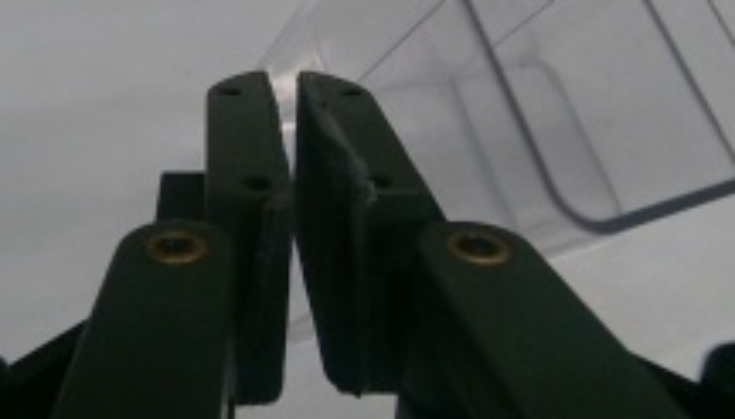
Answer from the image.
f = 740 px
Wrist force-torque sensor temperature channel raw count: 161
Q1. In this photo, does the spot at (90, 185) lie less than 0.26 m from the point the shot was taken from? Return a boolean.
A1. True

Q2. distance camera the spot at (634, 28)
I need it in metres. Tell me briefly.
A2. Its depth is about 0.204 m.

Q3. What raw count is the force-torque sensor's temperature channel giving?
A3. The temperature channel's raw count is 161.

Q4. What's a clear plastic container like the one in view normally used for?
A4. Holding or storing items

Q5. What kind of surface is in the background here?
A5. It's a plain, pale grey or white surface.

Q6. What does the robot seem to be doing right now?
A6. It's not clear, but the gripper is over or near a clear plastic container and doesn't appear to be holding anything.

